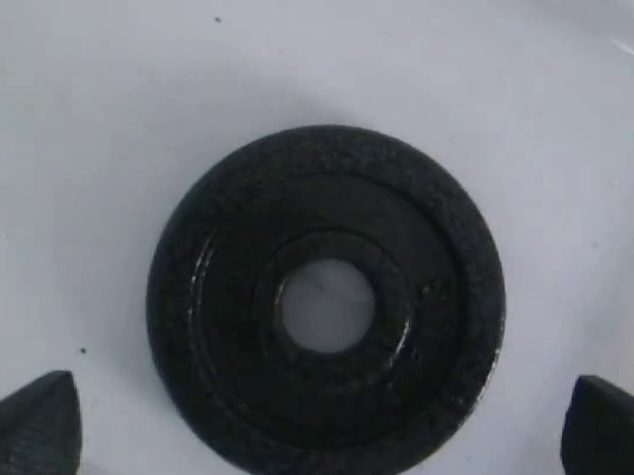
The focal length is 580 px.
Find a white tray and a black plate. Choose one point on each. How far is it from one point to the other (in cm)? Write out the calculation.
White tray: pixel (100, 106), depth ≈ 15.7 cm
Black plate: pixel (325, 304), depth ≈ 16.1 cm
Difference across the image ≈ 8.1 cm
Depth difference = 16.1 - 15.7 = 0.4 cm
Straight-line distance = √(difference across the image² + depth difference²) = √(8.1² + 0.4²) = 8.1 cm
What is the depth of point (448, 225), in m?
0.15
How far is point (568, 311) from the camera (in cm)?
17.1
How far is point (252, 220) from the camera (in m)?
0.15
